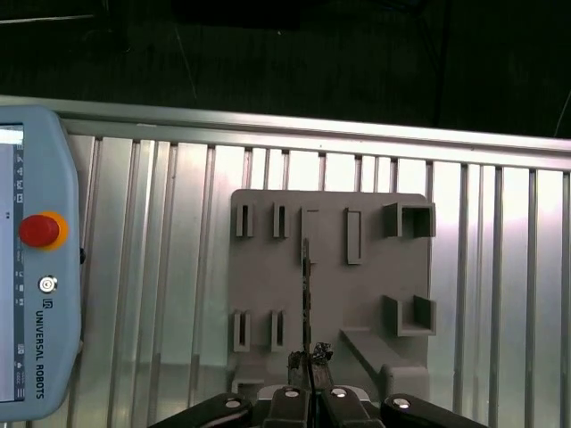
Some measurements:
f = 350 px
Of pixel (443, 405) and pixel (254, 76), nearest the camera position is pixel (443, 405).
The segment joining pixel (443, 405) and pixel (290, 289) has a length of 20.4 centimeters.
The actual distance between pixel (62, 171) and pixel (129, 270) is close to 11.4 centimeters.
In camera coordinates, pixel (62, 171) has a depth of 32.8 centimeters.
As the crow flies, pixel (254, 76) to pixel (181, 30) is 28.9 centimeters.
